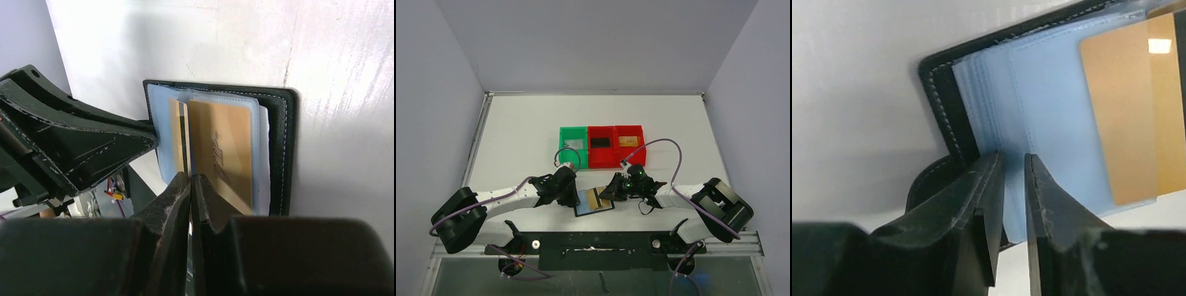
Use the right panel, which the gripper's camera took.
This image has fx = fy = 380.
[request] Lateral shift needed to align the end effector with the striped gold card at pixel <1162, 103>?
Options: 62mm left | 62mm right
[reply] 62mm right
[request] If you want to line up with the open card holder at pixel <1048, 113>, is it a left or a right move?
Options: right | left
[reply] right
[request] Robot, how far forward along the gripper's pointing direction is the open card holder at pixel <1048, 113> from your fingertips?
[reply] 12mm.
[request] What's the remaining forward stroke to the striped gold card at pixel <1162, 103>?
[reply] 21mm.
